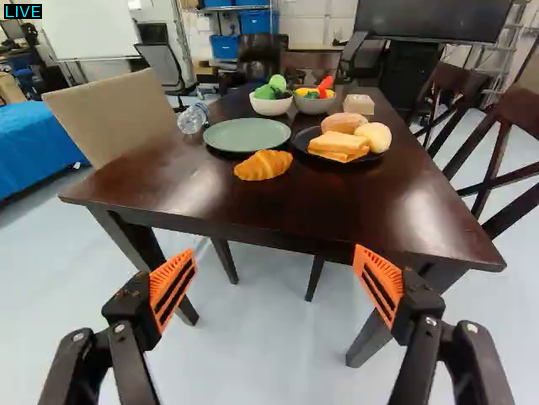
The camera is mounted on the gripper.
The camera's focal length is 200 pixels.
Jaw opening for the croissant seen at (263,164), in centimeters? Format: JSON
{"estimate_cm": 6.5}
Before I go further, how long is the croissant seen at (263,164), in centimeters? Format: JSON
{"estimate_cm": 12.1}
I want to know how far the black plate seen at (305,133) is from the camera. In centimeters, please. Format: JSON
{"estimate_cm": 60.6}
